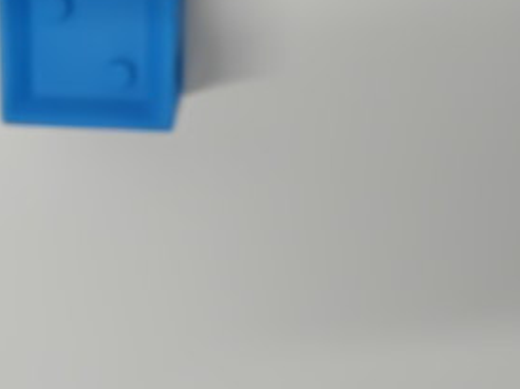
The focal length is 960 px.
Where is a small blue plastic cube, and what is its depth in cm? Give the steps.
Pixel: (90, 8)
Edge pixels: (1, 31), (181, 34)
Apparent size = sqrt((181 - 1)**2 + (34 - 31)**2) = 180 px
Physical size ~ 5.4 cm
Depth = focal length * physical size / apparent size = 960 * 5.4 / 180 = 28.8 cm
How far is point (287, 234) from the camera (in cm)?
36.2
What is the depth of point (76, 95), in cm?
29.9
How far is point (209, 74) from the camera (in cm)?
34.6
